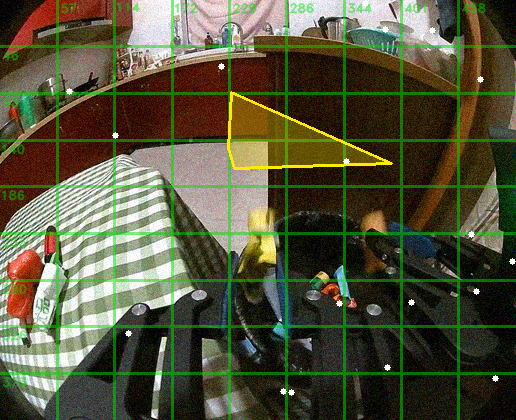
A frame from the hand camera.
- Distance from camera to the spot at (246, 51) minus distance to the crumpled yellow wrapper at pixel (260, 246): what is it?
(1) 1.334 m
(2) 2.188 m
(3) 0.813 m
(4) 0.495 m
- 1
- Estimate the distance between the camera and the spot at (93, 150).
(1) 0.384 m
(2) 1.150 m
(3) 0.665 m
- 2
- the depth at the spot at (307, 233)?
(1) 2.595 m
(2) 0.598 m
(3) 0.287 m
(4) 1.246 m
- 3
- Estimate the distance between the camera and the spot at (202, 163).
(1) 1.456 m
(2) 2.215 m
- 1
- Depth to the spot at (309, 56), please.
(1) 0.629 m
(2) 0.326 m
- 2
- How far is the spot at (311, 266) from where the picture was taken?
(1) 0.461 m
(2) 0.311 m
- 2
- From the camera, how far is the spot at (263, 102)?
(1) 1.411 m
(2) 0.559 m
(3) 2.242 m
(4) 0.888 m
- 1
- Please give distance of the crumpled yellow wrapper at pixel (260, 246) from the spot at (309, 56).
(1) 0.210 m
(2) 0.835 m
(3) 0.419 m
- 3
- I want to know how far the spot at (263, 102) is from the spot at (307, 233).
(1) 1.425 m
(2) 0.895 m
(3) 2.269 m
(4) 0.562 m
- 1
